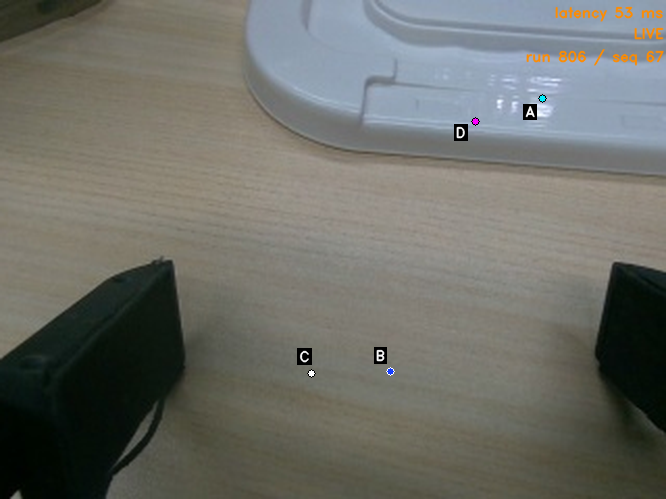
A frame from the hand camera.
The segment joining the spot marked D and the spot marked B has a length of 7cm.
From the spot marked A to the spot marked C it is 9cm.
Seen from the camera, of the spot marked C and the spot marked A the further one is the spot marked A.
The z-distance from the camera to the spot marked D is 11cm.
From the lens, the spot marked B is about 10cm away.
